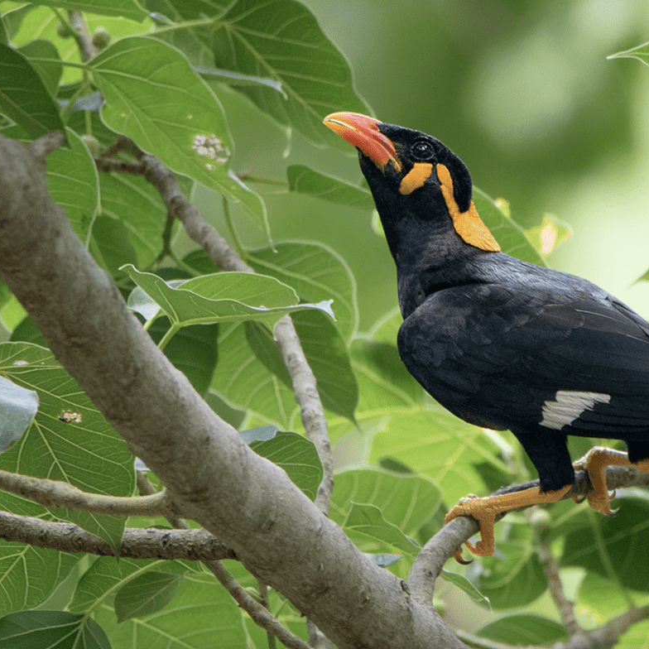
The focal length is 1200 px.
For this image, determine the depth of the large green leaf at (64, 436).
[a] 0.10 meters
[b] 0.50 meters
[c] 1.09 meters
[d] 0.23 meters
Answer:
b
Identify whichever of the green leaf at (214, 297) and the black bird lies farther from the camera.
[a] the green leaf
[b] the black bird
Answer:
b
